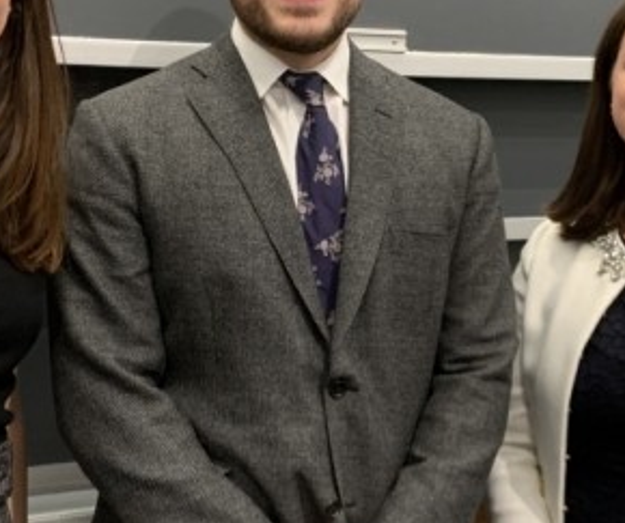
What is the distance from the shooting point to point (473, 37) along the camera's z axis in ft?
7.25

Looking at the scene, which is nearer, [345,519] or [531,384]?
[345,519]

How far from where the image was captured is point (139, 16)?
193 centimetres

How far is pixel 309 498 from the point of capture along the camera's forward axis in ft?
5.16

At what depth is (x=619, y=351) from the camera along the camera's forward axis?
1.74 meters

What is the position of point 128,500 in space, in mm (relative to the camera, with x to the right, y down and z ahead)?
(-220, 286, 1501)

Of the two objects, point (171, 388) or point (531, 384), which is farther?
point (531, 384)

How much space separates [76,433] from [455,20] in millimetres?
1049

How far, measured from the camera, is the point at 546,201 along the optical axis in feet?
7.70

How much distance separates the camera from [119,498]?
151cm

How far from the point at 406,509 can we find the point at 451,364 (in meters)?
0.21

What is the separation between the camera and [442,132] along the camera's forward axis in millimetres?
1698

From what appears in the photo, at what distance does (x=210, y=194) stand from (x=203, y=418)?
28 centimetres

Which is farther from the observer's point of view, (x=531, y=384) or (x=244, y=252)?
(x=531, y=384)

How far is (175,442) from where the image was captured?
59.0 inches

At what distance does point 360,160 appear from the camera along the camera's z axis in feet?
5.34

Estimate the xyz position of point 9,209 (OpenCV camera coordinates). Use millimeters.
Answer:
(-328, -56, 1372)

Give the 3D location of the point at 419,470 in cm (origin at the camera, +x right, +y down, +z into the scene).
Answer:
(14, 27, 161)

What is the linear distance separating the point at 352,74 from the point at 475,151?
0.19m

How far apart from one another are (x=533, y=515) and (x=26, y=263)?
0.84m

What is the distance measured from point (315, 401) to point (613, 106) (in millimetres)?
622
